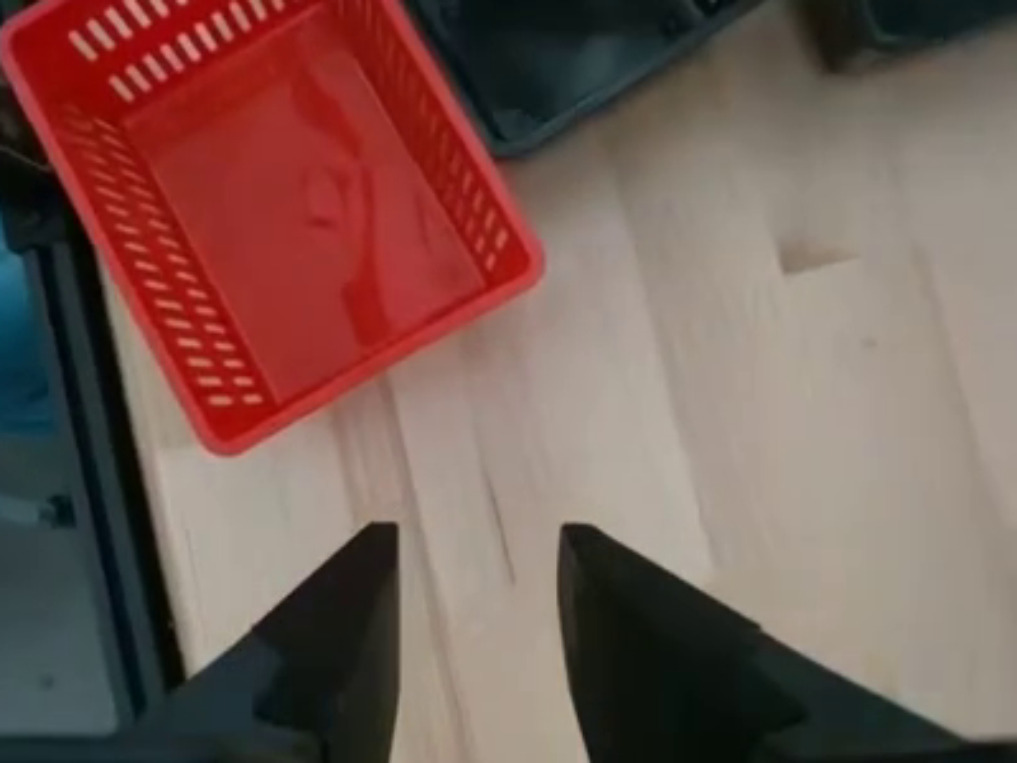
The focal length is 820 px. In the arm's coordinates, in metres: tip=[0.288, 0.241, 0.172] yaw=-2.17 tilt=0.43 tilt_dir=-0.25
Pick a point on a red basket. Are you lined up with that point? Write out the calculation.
Red basket: at (268, 186)
Going straight down, the gripper lands at: (520, 494)
Offset right in the image ~ -0.092 m
Offset up in the image ~ 0.113 m
Image right, in the arm's axes = (cos(yaw), sin(yaw)) = (cos(-2.17), sin(-2.17)) = (-0.564, -0.826)
Image up, in the arm's axes = (-sin(yaw), cos(yaw)) = (0.826, -0.564)
Move = offset right * image right + offset up * image up = -0.092 * (-0.564, -0.826) + 0.113 * (0.826, -0.564) = (0.145, 0.012) m
New position = tip + move = (0.288, 0.241) + (0.145, 0.012) = (0.433, 0.253) m
Distance to move = sqrt(0.145**2 + 0.012**2) = 0.145 m
Lined up (within 0.02 m)? 0.145 >= 0.02, so no
